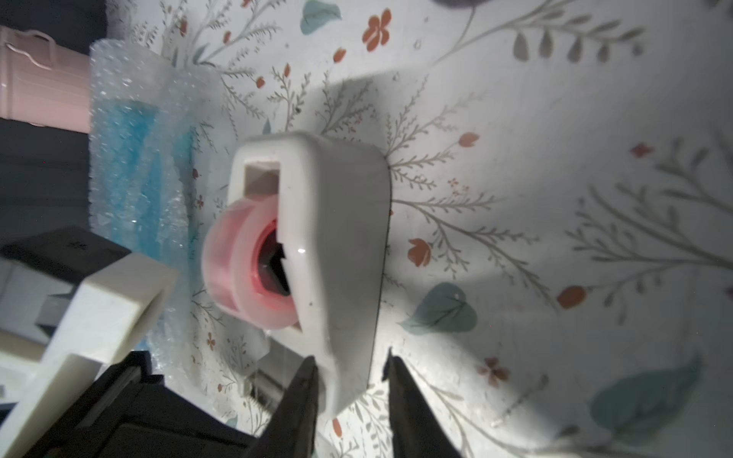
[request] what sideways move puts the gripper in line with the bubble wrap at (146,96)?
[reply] left: 6.6 inches
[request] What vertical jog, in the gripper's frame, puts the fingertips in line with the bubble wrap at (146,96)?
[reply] up: 3.2 inches
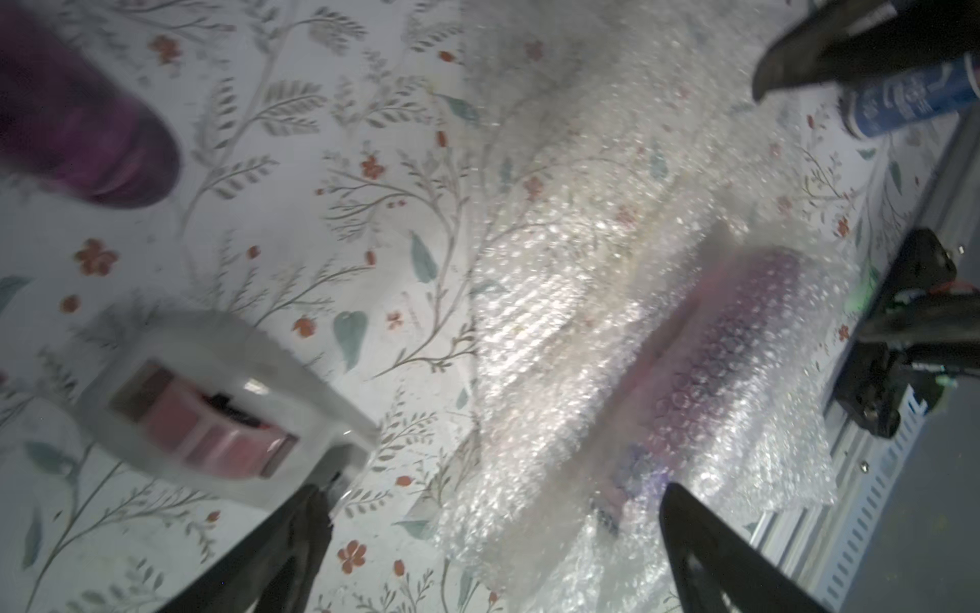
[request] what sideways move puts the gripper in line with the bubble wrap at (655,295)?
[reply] right: 5.0 inches
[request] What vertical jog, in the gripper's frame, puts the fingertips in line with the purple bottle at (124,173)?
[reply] up: 2.7 inches
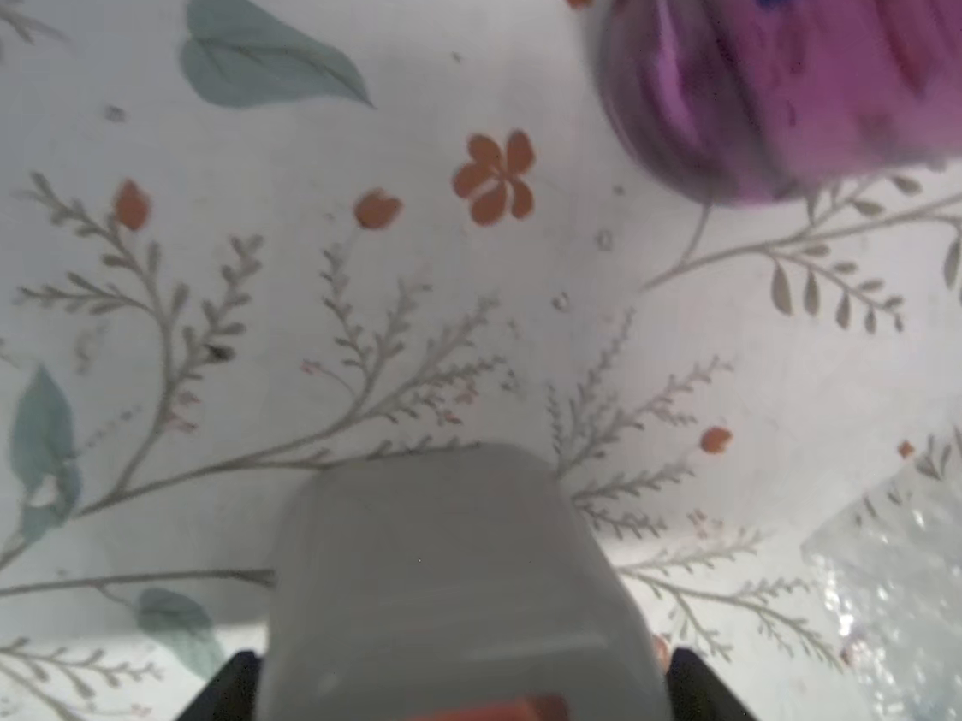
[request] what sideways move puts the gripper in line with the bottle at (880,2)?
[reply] right: 1.6 inches
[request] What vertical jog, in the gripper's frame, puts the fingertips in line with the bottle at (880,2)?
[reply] up: 3.6 inches
